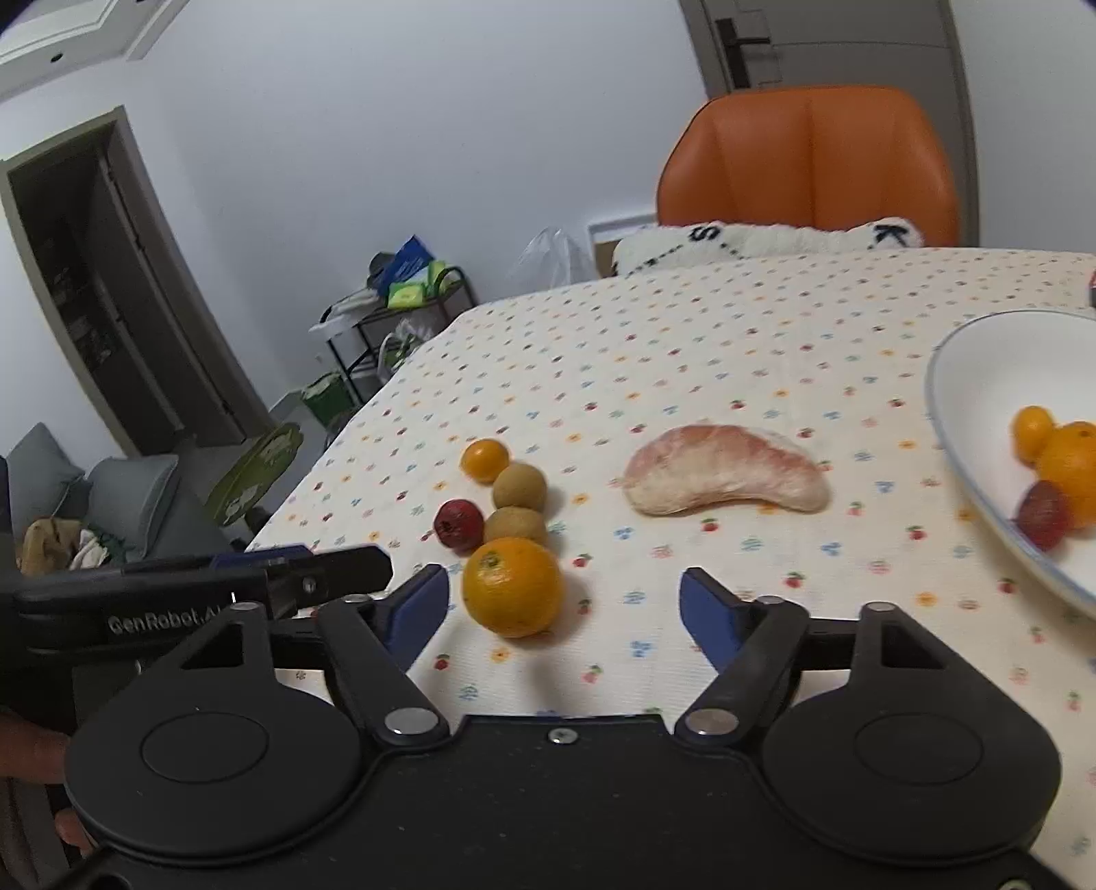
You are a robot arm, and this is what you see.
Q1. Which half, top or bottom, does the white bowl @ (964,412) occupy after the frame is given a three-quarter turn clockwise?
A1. top

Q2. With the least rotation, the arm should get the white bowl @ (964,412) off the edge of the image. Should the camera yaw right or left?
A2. left

